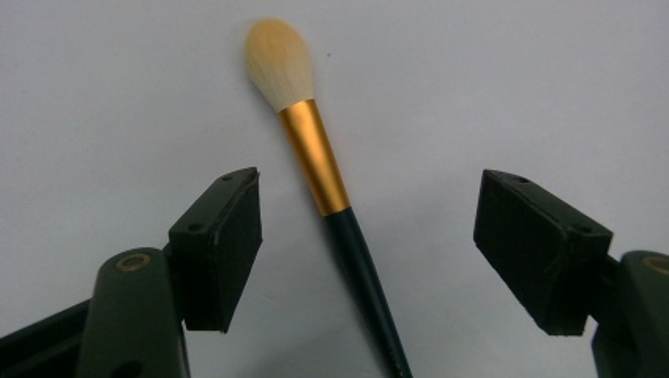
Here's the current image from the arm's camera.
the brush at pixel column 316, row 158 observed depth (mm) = 141
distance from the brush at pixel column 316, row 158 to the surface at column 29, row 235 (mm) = 117
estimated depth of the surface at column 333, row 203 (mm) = 142
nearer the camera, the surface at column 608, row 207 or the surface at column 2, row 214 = surface at column 2, row 214
